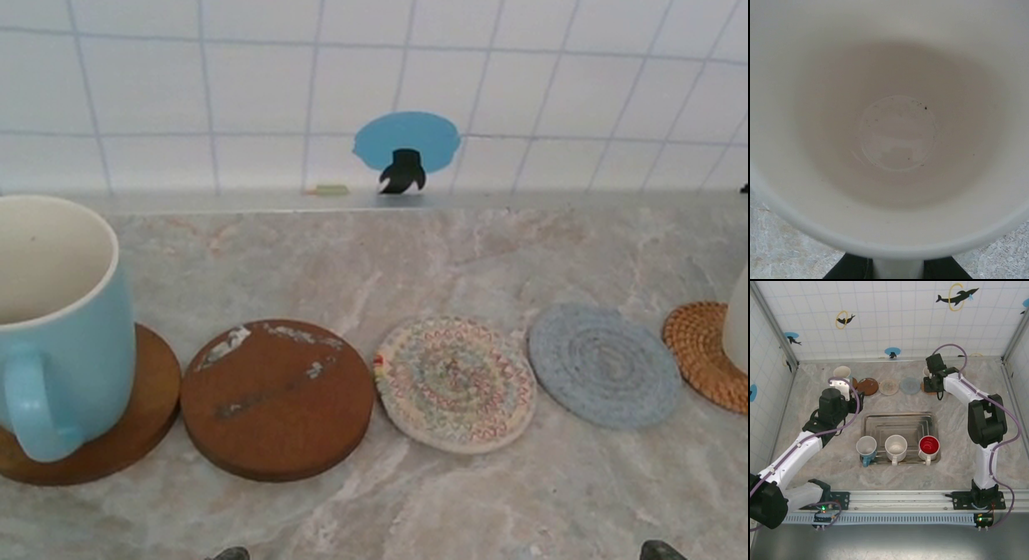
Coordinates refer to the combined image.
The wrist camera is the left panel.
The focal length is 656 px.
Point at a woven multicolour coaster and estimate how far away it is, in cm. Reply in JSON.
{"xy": [455, 384], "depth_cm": 41.0}
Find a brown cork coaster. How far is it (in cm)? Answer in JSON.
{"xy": [277, 397], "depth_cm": 37.3}
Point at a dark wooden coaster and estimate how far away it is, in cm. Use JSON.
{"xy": [137, 410], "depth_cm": 35.1}
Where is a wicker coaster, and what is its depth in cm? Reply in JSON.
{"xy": [705, 357], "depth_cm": 47.0}
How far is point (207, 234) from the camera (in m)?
0.47
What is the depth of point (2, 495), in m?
0.32
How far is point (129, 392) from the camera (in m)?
0.34
